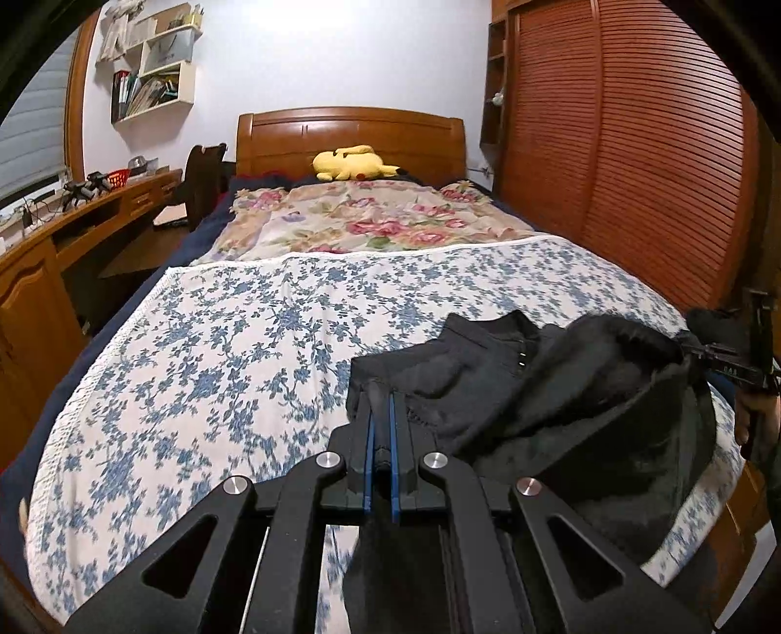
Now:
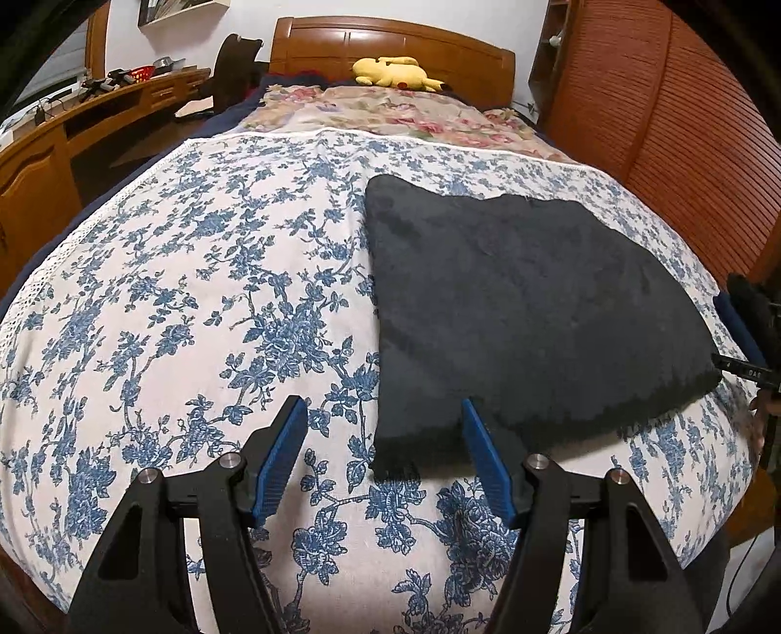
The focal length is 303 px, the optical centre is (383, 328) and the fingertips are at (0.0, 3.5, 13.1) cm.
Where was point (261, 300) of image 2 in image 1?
[257, 461]
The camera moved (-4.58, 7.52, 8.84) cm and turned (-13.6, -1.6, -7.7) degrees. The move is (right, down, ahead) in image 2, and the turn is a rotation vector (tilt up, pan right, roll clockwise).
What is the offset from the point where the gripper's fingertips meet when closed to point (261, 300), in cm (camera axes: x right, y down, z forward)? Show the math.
Same point in image 1: (257, 461)
Lens distortion: too large to triangulate
Depth ≈ 21.8 cm
Right of the camera ≈ -9.4 cm
Down from the camera ≈ -2.1 cm
From the fingertips = (right, down, depth) - fingertips = (-9.4, -2.1, 21.8) - (0.0, 3.5, 13.1) = (-9.4, -5.6, 8.7) cm
Between the fingers? no
